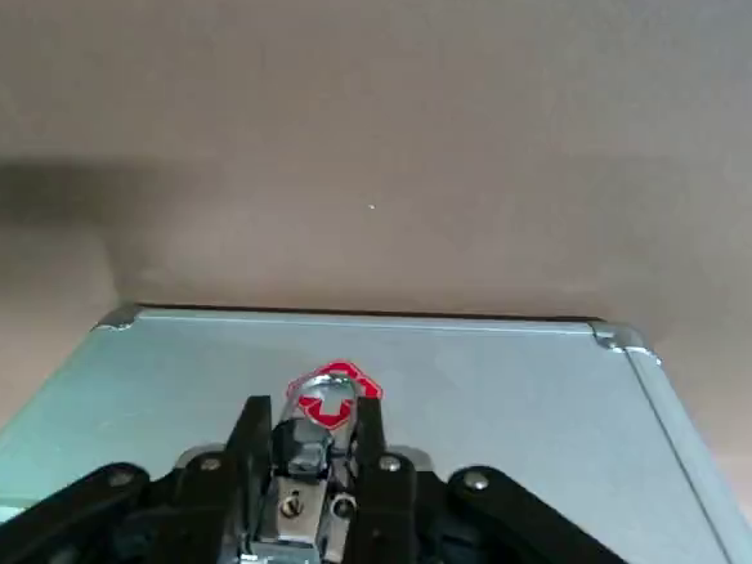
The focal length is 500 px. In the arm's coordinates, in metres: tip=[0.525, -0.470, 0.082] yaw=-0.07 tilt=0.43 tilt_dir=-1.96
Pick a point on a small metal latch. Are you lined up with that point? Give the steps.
Small metal latch: pixel (310, 435)
Going straight down, the gripper lands at: (320, 404)
Error right in the picture ~ 0.001 m
Error up in the picture ~ 0.009 m (measured parallel to the ground, though from here the point appears below the landing spot)
Picture right, in the arm's axes = (cos(yaw), sin(yaw)) = (cos(-0.07), sin(-0.07)) = (0.998, -0.070)
Picture up, in the arm's axes = (-sin(yaw), cos(yaw)) = (0.070, 0.998)
Move = error right * picture right + error up * picture up = 0.001 * (0.998, -0.070) + 0.009 * (0.070, 0.998) = (0.002, 0.009) m
Target = tip + move = (0.525, -0.470) + (0.002, 0.009) = (0.527, -0.461) m
Distance to move = sqrt(0.002**2 + 0.009**2) = 0.009 m
Lined up (within 0.02 m)? 0.009 < 0.02, so yes
